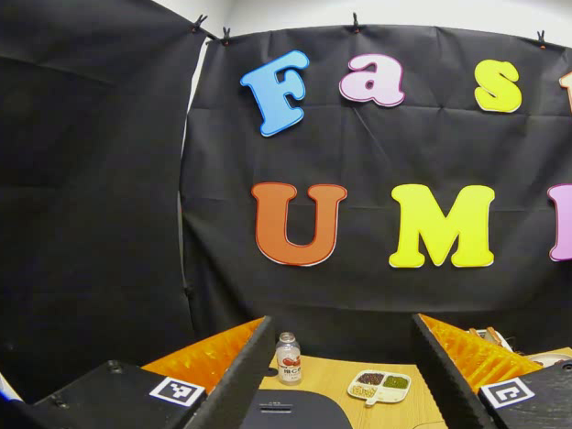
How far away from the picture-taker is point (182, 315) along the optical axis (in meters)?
0.96

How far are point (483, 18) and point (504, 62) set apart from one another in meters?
0.35

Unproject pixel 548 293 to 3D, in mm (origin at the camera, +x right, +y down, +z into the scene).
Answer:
(767, 306, 587)

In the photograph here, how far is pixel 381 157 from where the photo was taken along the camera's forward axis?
835mm

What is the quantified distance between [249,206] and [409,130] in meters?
0.58

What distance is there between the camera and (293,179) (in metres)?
0.92

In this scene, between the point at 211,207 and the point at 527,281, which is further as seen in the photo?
the point at 211,207

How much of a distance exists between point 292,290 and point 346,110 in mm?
676

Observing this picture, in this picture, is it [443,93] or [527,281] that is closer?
[527,281]

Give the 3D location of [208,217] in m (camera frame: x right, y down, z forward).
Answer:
(-0.271, 0.016, 0.991)

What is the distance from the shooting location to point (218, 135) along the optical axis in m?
1.00

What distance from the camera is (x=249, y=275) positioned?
95.1cm

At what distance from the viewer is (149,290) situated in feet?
2.85

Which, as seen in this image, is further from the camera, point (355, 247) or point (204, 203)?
point (204, 203)

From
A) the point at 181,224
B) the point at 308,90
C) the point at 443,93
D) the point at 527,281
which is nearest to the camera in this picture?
the point at 527,281

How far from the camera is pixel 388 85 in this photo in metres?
0.83

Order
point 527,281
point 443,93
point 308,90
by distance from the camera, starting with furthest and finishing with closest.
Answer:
1. point 308,90
2. point 443,93
3. point 527,281

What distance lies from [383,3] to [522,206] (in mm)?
1097

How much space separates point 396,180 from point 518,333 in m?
0.70

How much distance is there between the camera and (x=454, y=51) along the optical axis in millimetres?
738

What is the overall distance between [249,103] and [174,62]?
0.35m

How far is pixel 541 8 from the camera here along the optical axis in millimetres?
609

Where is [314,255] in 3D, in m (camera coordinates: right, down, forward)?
(0.086, 0.144, 0.895)
